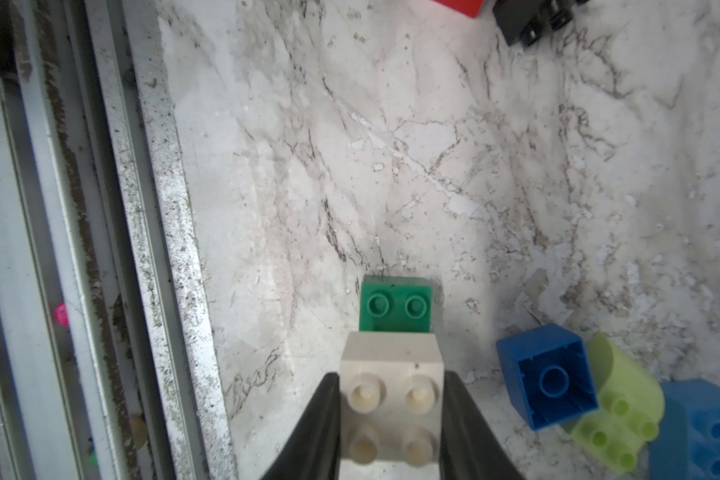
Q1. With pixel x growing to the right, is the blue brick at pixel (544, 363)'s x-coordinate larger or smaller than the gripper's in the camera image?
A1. larger

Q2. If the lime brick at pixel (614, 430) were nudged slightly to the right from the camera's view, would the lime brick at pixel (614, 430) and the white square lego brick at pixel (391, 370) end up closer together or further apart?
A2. further apart

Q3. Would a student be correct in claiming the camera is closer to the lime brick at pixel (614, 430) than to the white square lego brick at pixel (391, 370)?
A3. no

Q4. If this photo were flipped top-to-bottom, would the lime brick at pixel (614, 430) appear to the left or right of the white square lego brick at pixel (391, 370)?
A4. right

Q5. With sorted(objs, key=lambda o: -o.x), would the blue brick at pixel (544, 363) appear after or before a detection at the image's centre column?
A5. before

